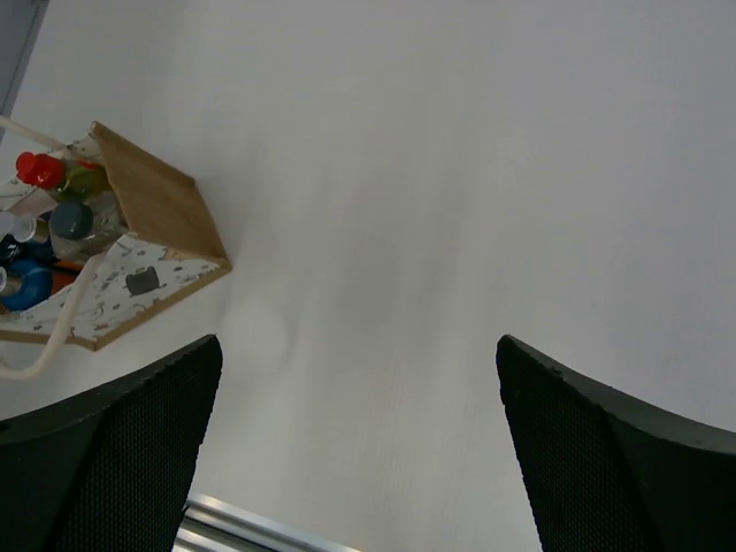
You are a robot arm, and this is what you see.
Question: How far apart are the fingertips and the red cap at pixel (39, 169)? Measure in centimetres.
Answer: 39 centimetres from the fingertips.

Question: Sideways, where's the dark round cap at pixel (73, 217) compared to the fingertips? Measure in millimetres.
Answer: 256 millimetres to the left, approximately.

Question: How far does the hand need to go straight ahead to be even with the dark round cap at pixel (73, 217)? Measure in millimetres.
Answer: 216 millimetres.

